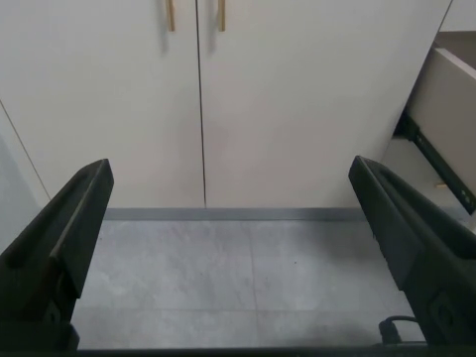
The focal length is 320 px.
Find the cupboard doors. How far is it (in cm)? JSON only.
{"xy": [291, 89], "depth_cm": 61.9}
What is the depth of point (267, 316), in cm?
76.0
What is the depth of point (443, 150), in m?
0.567
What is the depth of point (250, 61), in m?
0.581
